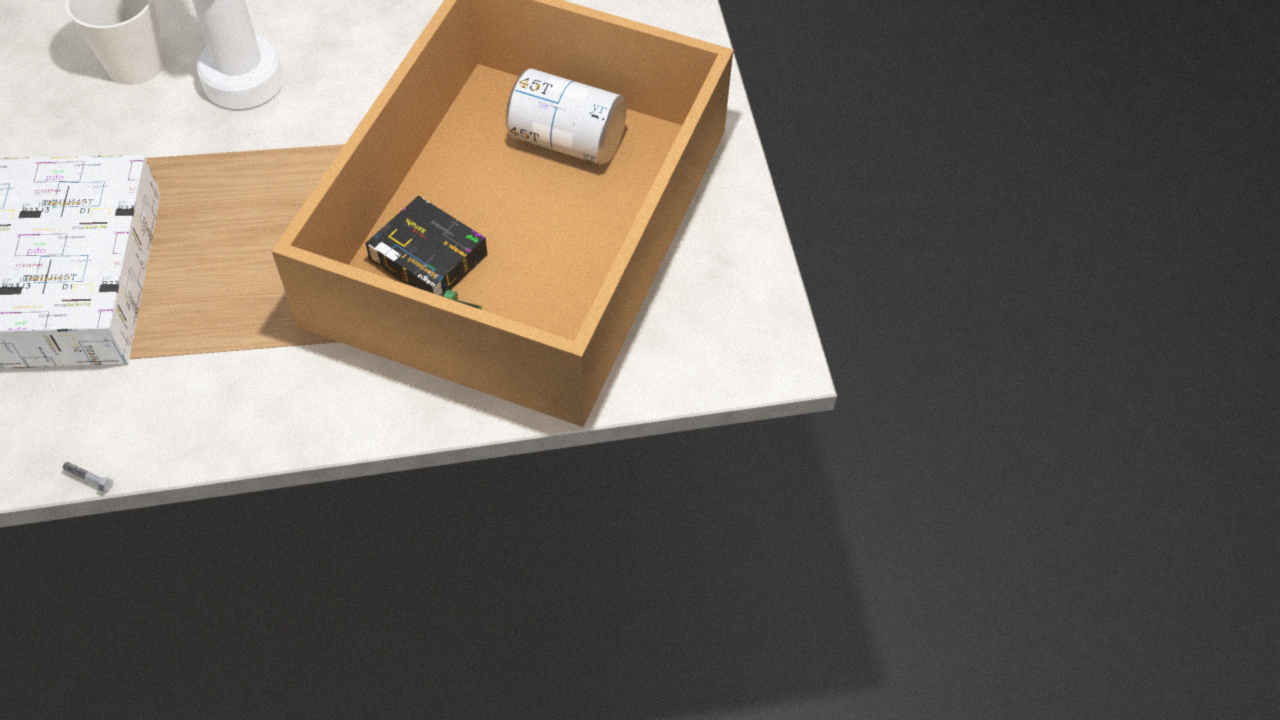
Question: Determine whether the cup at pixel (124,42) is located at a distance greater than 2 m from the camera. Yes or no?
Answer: No

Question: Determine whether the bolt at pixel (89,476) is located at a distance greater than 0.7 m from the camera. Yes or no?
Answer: Yes

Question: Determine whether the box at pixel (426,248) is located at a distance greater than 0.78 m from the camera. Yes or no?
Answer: Yes

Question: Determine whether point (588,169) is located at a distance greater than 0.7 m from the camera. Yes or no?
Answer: Yes

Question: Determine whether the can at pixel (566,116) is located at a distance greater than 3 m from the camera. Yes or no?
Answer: No

